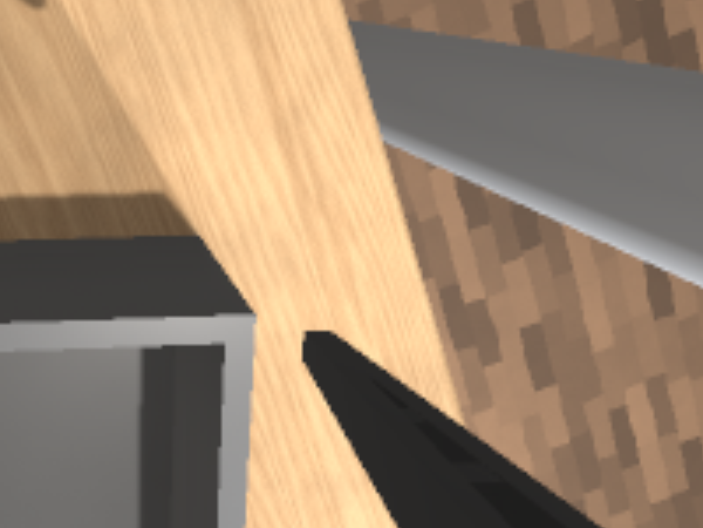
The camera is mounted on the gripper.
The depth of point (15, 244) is 0.237 m.
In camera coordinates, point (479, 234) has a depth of 1.229 m.
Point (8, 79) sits 0.224 m from the camera.
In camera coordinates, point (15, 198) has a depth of 0.237 m.
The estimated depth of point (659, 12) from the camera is 1.212 m.
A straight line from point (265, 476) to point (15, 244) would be 0.125 m long.
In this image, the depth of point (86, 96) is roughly 0.235 m.
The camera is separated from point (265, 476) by 0.305 m.
